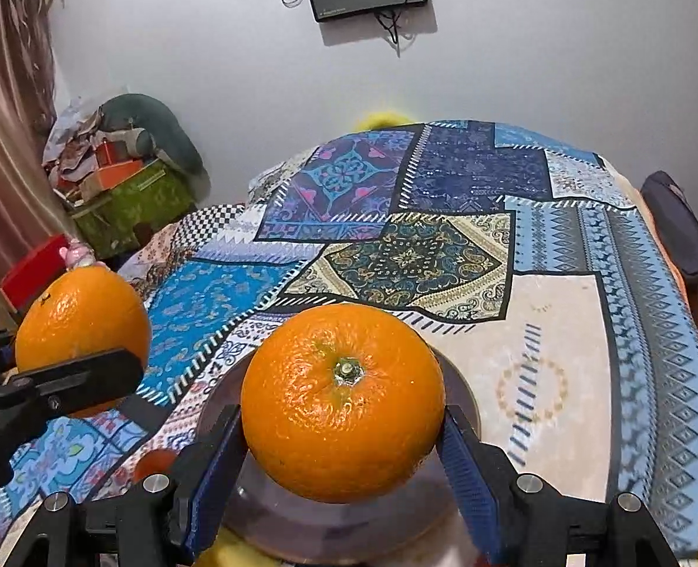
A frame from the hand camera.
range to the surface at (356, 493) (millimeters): 86
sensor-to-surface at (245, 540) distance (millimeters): 158
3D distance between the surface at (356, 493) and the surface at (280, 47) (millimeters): 1504
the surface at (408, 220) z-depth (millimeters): 461
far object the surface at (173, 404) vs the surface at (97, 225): surface at (97, 225)
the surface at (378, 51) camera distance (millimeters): 1130
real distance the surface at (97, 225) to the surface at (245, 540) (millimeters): 1640
